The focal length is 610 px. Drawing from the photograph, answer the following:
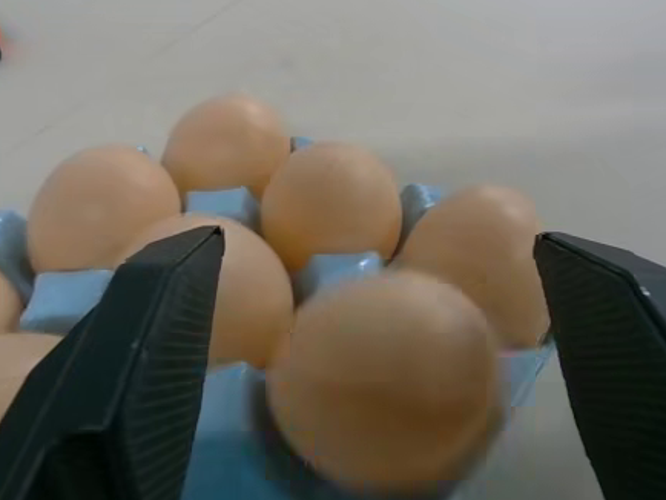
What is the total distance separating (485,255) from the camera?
0.481 feet

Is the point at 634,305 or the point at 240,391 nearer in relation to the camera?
the point at 634,305

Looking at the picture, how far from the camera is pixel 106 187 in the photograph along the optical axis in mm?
168

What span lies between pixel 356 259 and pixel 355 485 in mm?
67

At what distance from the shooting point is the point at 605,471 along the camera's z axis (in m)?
0.078

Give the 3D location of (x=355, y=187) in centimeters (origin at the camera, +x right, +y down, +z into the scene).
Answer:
(0.6, -1.7, 16.6)

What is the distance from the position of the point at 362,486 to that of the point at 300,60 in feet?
0.975

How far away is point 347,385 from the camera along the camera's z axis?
103 millimetres

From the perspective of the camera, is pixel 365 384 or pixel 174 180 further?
pixel 174 180

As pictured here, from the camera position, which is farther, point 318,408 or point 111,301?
point 318,408

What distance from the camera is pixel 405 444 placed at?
0.101 meters

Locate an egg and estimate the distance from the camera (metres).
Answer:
[385,379], 0.101 metres

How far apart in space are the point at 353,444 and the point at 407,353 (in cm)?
1.8

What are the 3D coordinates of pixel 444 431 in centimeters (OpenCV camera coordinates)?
(1.8, 3.0, 10.1)

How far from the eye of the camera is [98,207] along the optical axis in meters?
0.166

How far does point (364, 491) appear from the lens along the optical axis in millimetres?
107

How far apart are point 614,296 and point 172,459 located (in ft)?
0.190

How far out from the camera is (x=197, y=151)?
197mm
